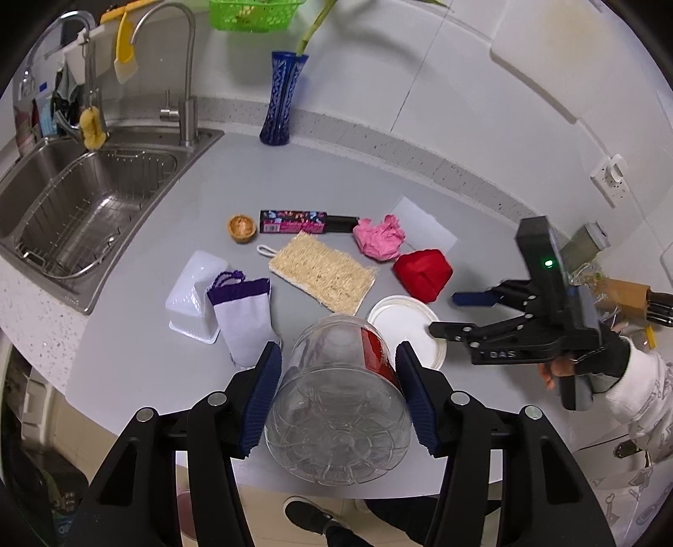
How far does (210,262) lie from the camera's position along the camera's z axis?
217mm

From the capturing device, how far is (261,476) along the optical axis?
0.545 feet

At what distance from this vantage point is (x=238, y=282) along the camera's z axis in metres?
0.222

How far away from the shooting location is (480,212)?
1.631 feet

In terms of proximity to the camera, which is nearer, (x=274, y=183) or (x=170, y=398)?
(x=170, y=398)

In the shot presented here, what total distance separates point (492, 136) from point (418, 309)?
40.3 cm

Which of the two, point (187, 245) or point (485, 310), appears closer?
point (187, 245)

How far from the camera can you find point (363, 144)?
0.454 m

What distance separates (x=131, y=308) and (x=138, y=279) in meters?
0.036

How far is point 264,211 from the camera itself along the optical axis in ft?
0.949

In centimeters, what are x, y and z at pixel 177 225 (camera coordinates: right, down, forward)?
(-20.1, -7.4, 27.0)

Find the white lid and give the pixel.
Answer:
(406,333)

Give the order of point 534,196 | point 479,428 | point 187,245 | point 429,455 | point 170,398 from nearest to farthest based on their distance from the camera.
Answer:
point 479,428 < point 170,398 < point 429,455 < point 187,245 < point 534,196

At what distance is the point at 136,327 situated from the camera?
19.5 centimetres

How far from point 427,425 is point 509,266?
0.475m

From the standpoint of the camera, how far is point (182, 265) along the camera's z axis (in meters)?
0.246

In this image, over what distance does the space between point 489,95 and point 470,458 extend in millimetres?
536

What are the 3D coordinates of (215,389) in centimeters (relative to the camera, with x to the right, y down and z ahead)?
(-10.8, 9.1, 19.6)
